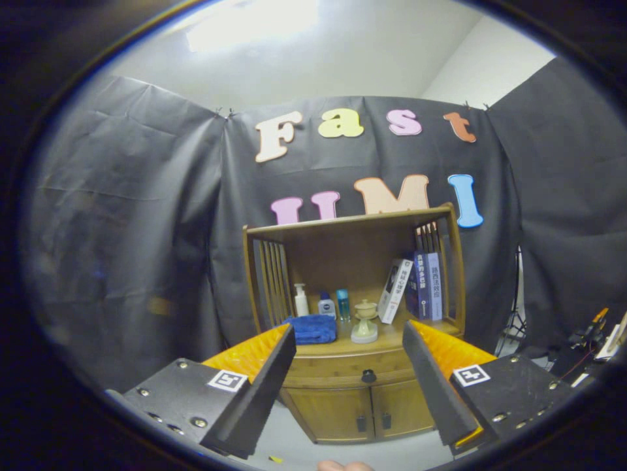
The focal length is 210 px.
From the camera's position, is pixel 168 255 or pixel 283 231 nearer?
pixel 283 231

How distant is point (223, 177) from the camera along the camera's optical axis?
992mm

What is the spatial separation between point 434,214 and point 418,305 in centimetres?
34.0

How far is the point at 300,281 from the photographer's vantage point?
0.847 metres

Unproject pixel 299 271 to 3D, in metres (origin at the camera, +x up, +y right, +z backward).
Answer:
(-0.163, -0.059, -0.854)

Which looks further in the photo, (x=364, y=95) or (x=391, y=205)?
(x=364, y=95)

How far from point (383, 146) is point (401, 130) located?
7.49 inches

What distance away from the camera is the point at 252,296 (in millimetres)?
510

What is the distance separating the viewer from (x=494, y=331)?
0.751 metres

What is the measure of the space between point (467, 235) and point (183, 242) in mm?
1257

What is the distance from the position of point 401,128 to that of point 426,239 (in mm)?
780

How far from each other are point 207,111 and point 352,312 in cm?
151.2

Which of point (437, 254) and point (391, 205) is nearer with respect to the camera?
point (437, 254)

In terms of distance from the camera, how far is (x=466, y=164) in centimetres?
88.8

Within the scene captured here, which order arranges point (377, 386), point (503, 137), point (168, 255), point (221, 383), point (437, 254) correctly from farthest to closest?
1. point (503, 137)
2. point (168, 255)
3. point (437, 254)
4. point (377, 386)
5. point (221, 383)

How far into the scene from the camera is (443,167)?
900mm

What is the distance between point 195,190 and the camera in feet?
2.808

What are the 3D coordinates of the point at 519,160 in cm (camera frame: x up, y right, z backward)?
(56.3, 121.0, -75.7)

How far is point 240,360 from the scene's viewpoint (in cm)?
9.0

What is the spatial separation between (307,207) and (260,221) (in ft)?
0.741

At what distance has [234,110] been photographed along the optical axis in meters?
1.215

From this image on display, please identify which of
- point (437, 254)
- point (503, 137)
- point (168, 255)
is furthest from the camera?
point (503, 137)

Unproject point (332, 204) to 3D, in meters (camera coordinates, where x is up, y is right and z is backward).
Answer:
(0.155, 0.078, -0.922)
